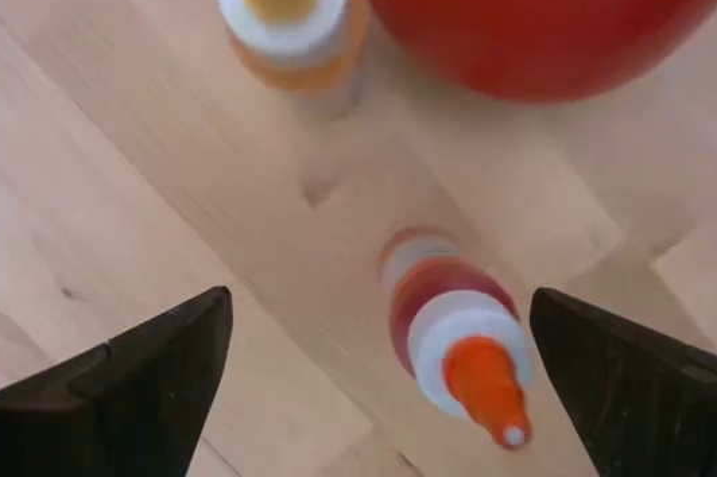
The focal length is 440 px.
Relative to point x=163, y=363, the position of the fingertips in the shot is higher.
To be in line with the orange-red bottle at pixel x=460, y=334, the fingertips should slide 1.4 cm right.
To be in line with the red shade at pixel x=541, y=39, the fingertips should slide 4.0 cm right.
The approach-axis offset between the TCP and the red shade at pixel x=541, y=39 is 2.9 cm.
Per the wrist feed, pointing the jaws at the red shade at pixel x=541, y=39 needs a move up.
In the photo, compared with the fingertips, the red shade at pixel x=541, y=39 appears higher.
